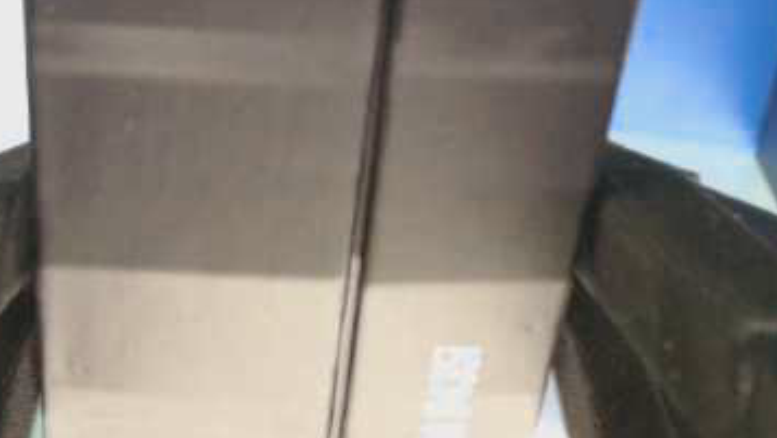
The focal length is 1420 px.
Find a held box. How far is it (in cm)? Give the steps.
Pixel: (340, 118)
Endpoints: (29, 78), (617, 78)
Apparent size = 617 - 29 = 588 px
Physical size ≈ 4.8 cm
Distance from the camera = focal length · physical size / apparent size = 1420 · 4.8 / 588 = 11.6 cm
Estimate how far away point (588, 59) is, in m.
0.116
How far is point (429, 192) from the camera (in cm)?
12.4
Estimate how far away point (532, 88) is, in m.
0.117
